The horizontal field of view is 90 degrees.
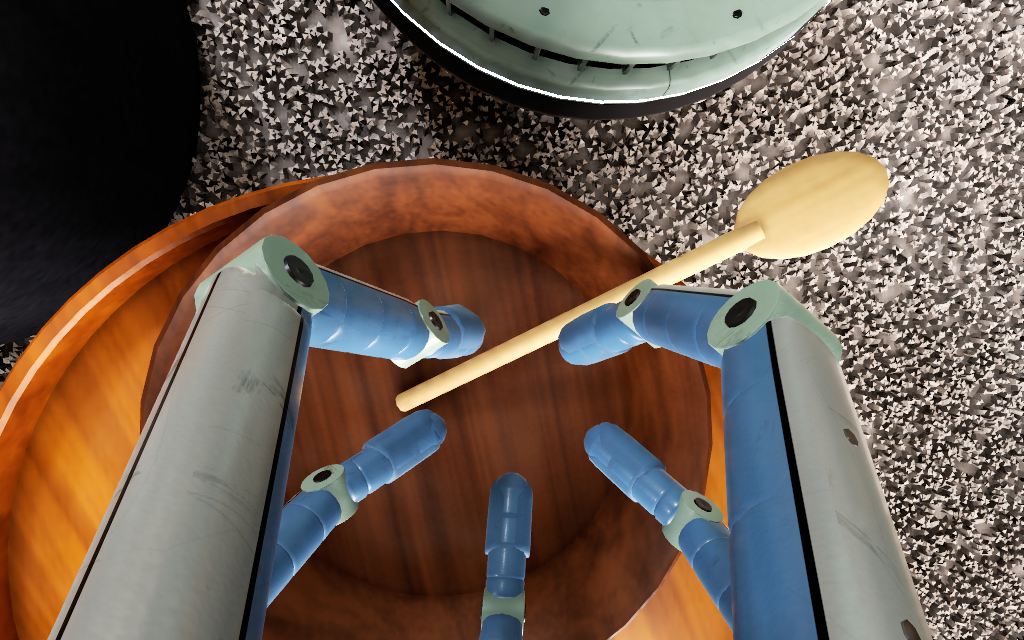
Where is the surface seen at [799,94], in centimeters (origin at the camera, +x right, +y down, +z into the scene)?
(32.9, -25.8, 58.8)

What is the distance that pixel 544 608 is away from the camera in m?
0.285

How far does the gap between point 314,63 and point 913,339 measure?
0.766m

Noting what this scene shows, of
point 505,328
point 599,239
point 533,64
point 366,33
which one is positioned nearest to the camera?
point 599,239

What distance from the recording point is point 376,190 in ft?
0.771

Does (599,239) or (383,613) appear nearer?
(599,239)

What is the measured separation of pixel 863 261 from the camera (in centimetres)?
61.4

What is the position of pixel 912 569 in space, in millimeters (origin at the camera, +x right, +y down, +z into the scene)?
(522, 325, 671)

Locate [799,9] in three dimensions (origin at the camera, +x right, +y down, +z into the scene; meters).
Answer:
(0.186, -0.201, 0.333)

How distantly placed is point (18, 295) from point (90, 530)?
0.873 feet

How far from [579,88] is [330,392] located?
27.1cm

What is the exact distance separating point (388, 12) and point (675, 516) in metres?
0.404

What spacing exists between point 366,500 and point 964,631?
858 millimetres

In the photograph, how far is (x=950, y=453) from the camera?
65.3cm

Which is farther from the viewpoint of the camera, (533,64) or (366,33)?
(366,33)

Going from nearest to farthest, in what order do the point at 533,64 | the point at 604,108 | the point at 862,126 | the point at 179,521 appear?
the point at 179,521 → the point at 533,64 → the point at 604,108 → the point at 862,126

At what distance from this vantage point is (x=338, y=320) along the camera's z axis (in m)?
0.088

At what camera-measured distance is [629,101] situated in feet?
1.275

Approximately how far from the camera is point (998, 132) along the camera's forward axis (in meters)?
0.609

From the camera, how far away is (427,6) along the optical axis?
1.163 feet

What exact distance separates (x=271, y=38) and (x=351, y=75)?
8.7cm

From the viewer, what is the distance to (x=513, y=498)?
17.1cm

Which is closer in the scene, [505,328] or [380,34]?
[505,328]
